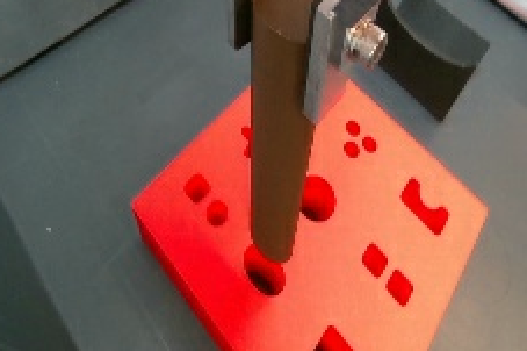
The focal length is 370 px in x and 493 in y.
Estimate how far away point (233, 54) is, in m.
0.454
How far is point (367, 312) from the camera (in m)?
0.280
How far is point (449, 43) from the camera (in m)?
0.482
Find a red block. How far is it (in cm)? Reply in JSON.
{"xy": [214, 266], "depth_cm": 28.5}
